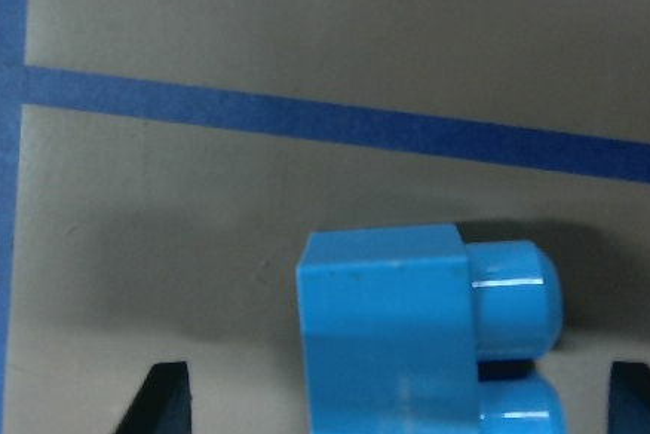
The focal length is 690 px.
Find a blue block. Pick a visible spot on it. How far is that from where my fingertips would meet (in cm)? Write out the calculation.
Where the fingertips would meet: at (404, 376), depth ≈ 16.0 cm
Blue block: at (404, 305), depth ≈ 14.8 cm
Ahead = object depth - fingertip depth = 14.8 - 16.0 = -1.2 cm
Right of the fingertips ≈ -0.1 cm
Down from the fingertips ≈ -2.0 cm
Distance = √(ahead² + right² + down²) = √((-1.2)² + (-0.1)² + (-2.0)²) = 2.3 cm
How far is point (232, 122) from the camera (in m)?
0.177
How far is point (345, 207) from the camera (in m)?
0.178
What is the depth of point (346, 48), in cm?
17.3
